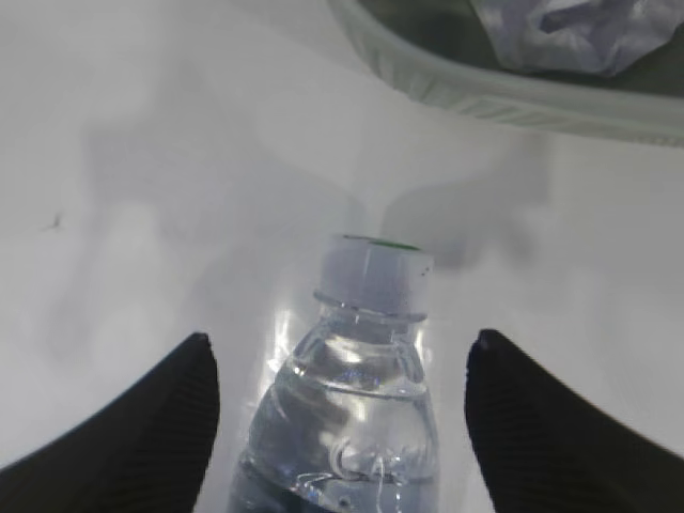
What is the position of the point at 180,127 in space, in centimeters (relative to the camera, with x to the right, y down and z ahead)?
(-5.6, -3.7, 18.1)

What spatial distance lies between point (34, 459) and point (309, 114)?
132 millimetres

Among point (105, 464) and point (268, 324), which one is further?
point (268, 324)

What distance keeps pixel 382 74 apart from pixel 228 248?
3.13 inches

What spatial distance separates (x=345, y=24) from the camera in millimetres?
176

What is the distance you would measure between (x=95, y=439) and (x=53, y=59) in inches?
5.98

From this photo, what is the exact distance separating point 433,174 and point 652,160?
0.237 ft

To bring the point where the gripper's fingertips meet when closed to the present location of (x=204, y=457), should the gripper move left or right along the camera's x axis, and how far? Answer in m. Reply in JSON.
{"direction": "left", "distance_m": 0.027}

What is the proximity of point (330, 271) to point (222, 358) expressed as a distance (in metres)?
0.050

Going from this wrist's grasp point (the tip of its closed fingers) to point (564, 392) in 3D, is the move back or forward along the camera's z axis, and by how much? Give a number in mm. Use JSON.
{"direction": "back", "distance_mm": 32}

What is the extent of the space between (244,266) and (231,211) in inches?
0.78

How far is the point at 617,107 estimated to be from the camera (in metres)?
0.161

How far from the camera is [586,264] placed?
179 mm

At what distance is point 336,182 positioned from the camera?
0.180 m

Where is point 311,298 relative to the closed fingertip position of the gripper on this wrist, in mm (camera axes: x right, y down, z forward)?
(-10, -4, 61)

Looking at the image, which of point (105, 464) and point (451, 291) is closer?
point (105, 464)

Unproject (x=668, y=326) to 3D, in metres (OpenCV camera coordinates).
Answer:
(0.110, 0.030, 0.179)

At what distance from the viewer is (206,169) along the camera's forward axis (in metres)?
0.181

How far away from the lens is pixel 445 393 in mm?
183

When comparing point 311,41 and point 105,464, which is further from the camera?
point 311,41

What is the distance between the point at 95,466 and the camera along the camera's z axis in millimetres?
69

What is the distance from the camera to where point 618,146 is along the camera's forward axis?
17.6 centimetres

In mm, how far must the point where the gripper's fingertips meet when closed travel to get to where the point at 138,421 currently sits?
50

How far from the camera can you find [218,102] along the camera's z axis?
0.180 m

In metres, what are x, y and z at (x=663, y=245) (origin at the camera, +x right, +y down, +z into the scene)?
(0.107, 0.003, 0.177)
